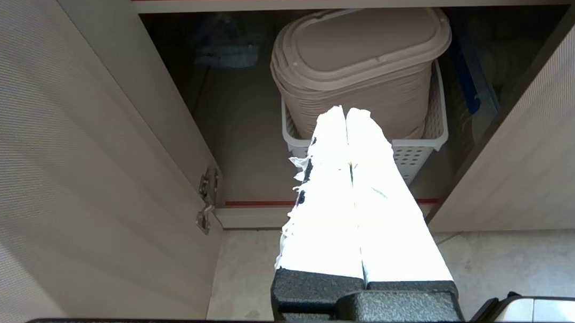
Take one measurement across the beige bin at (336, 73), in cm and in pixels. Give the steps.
True size ≈ 23.0 cm
Opposite edges: (272, 73), (430, 73)
Apparent size = 430 - 272 = 158 px
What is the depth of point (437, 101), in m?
0.58
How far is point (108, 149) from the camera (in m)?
0.33
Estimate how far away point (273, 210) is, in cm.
64.4
